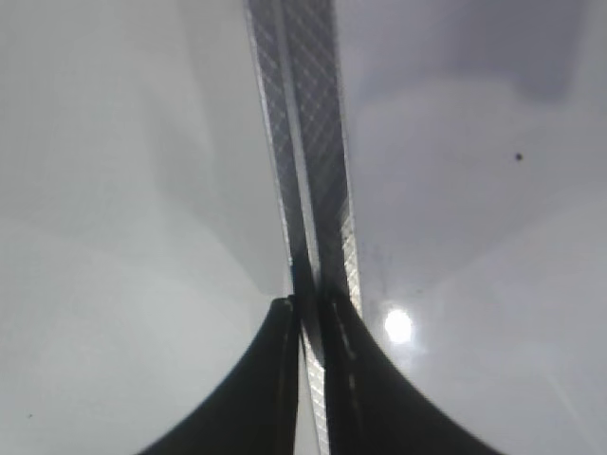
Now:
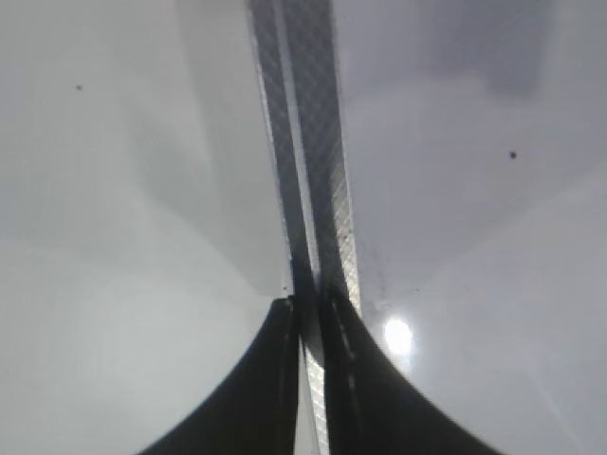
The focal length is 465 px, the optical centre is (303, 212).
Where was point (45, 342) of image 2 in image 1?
[82, 276]
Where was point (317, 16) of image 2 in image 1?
moved
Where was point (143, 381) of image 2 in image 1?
[182, 325]
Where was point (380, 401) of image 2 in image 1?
on the gripper
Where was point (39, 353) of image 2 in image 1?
[75, 287]
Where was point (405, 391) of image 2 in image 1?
on the gripper
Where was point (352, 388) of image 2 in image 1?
on the gripper
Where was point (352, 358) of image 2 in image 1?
on the gripper
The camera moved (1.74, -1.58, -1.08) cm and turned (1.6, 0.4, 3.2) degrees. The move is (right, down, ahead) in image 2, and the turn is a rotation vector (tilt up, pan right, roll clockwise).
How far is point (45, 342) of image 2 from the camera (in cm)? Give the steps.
Match in image 1: (82, 276)
Lens distortion: small
Without the rotation = (82, 276) rotated by (-1.6, -0.4, -3.2) degrees = (81, 302)
Parallax in y = 302 - 342 = -40 px
Pixels from centre = 302 - 212 = 90 px
Depth = (focal length · move down - pixels from centre · move ahead) / parallax = (465 · (-1.58) - 90 · (-1.08)) / (-40) = (-734.7 - (-97.2)) / (-40) = -637.5 / (-40) = 15.9 cm
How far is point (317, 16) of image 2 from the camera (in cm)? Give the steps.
Match in image 1: it moved, so can't triangulate
Estimated depth ≈ 11.9 cm
